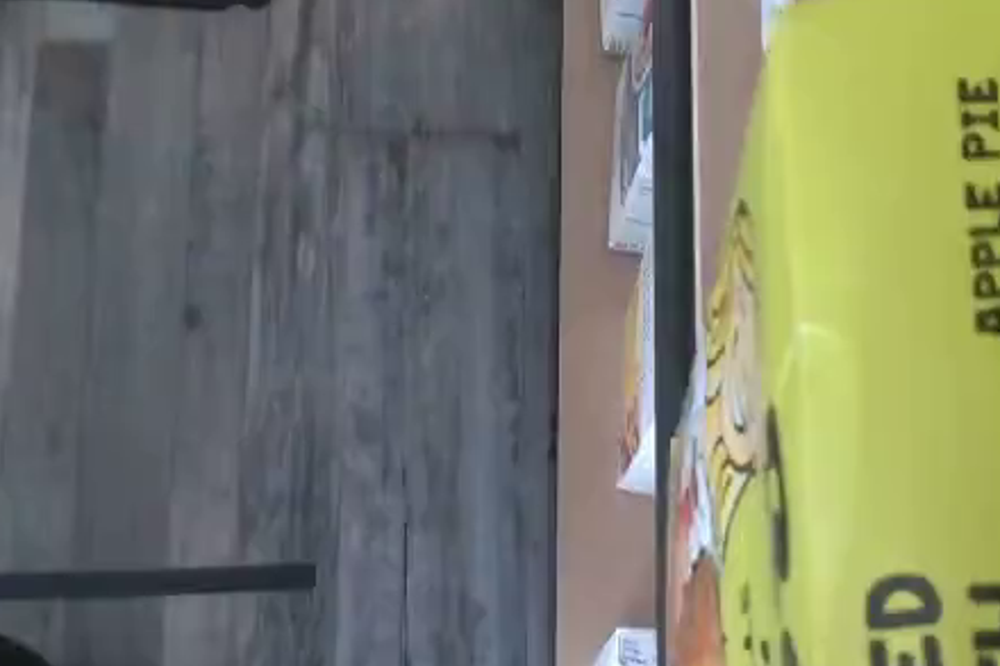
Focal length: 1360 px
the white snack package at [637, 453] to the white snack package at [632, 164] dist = 19.2 cm
